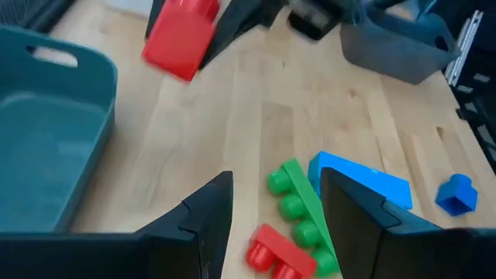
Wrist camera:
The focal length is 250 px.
Moving forward 4 cm along where it's aimed, does the hand stay short of the red block seen at (x=181, y=34)? Yep
What do the fingertips have to move, sideways, up/down and forward/back, to reach the green block seen at (x=300, y=204) in centimetres? Right 4.2 cm; down 9.6 cm; forward 13.0 cm
State the lateral offset of the short blue block seen at (x=457, y=194) with respect to the gripper tips. Report lengths in centimetres. Right 26.6 cm
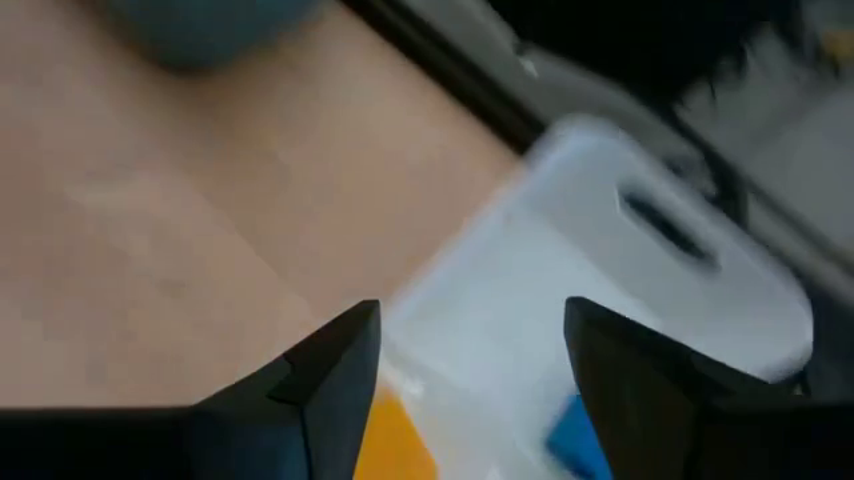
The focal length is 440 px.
Moving forward 7 cm along where it's aimed, does the hand stay short of the teal bin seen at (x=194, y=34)? Yep
State the lateral offset of the teal bin with respect to the gripper tips. Report lengths in centimetres. Left 13.4 cm
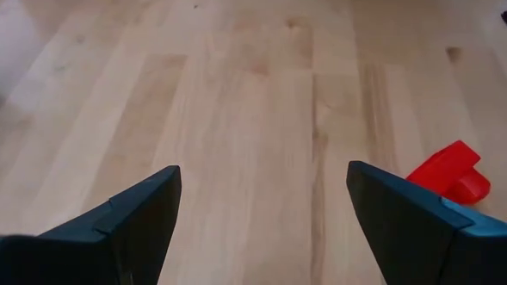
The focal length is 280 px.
Moving forward 3 cm along where it's aimed, does the hand stay short of the red two-stud block seen at (x=447, y=174)? Yep
State the lateral offset of the red two-stud block seen at (x=447, y=174) with respect to the gripper tips. Report lengths in centimetres. Right 13.5 cm
